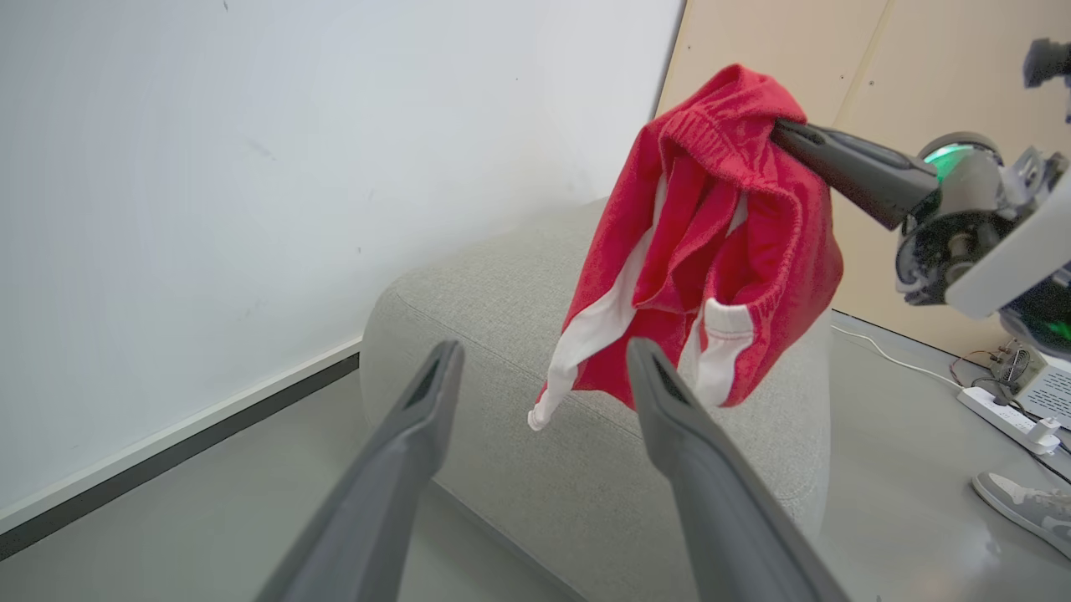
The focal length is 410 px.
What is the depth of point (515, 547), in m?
0.52
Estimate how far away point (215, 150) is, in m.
0.49
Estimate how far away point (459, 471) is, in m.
0.49
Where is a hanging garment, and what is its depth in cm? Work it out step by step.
Pixel: (719, 235)
Edge pixels: (595, 232), (820, 315)
Size in the image = sqrt((820 - 595)^2 + (315 - 232)^2) = 240 px
True size: about 12.6 cm
Distance = focal length * true size / size in the image = 410 * 12.6 / 240 = 21.5 cm
